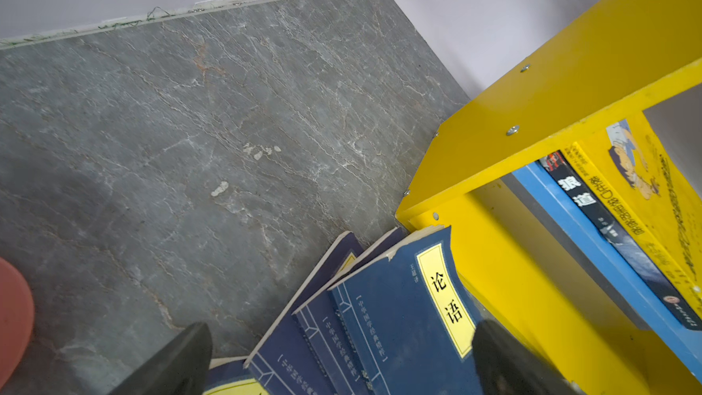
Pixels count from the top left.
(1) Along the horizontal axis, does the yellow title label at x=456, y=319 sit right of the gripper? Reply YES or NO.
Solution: YES
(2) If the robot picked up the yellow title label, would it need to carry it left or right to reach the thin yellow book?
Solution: right
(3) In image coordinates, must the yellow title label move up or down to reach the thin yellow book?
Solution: up
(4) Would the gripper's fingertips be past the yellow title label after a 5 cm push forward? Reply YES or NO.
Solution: NO
